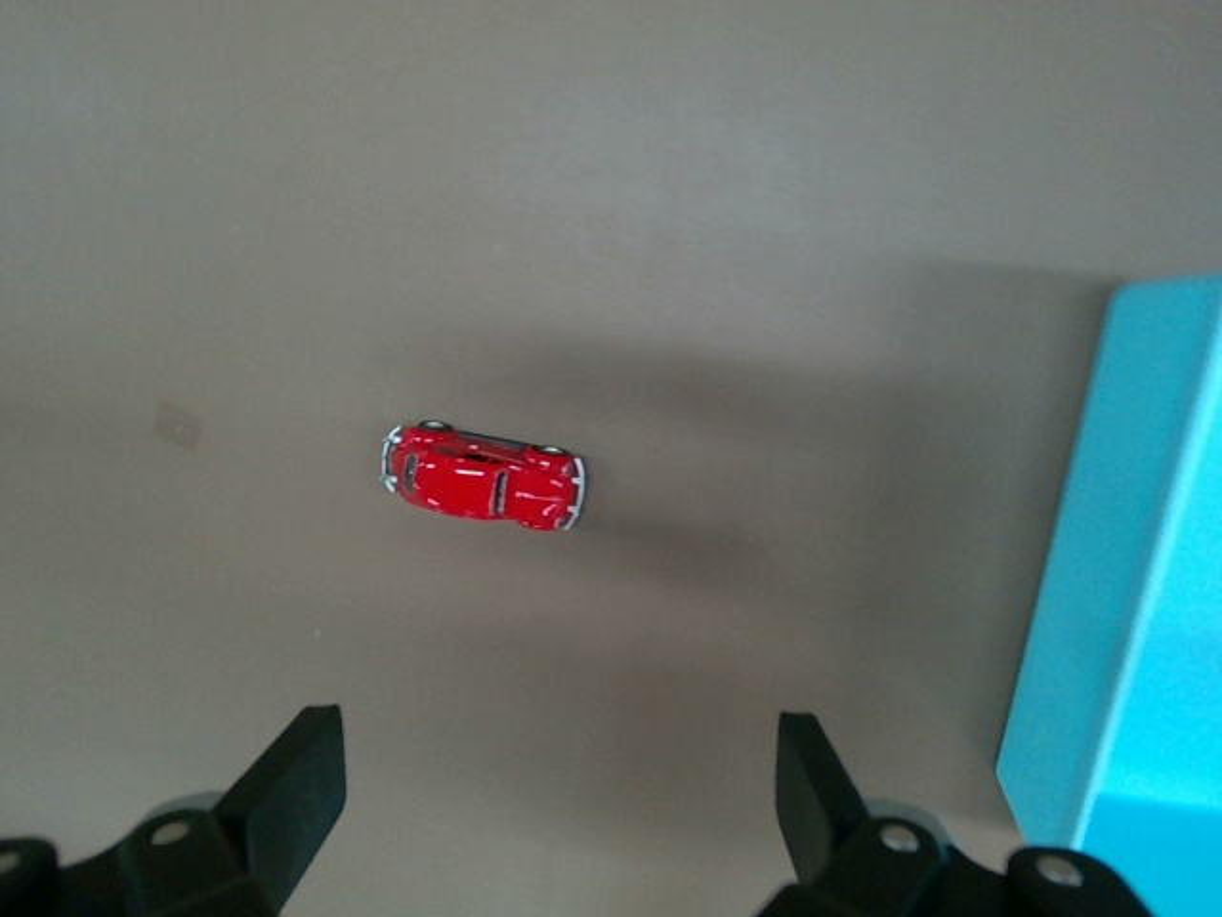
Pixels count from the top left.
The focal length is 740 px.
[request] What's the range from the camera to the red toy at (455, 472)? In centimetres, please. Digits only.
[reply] 39.4
